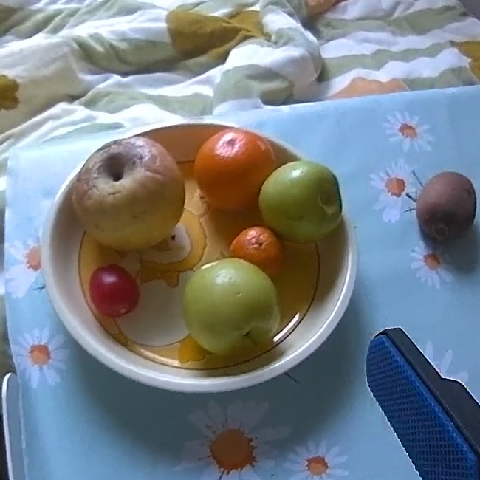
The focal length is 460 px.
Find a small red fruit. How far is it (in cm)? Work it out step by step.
Position in the image: (113, 288)
Edges: (114, 264), (114, 317)
Size in the image = 317 - 264 = 53 px
Real size ≈ 3.2 cm
Depth = focal length * real size / size in the image = 460 * 3.2 / 53 = 27.8 cm
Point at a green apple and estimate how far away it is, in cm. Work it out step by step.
Position in the image: (227, 301)
Edges: (183, 319), (276, 291)
Size in the image = sqrt((276 - 183)^2 + (319 - 291)^2) = 97 px
Real size ≈ 5.2 cm
Depth = focal length * real size / size in the image = 460 * 5.2 / 97 = 24.7 cm
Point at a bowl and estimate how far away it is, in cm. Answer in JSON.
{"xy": [145, 345], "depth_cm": 26.5}
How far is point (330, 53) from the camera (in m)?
0.786
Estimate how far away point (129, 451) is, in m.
0.230
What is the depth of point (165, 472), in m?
0.223
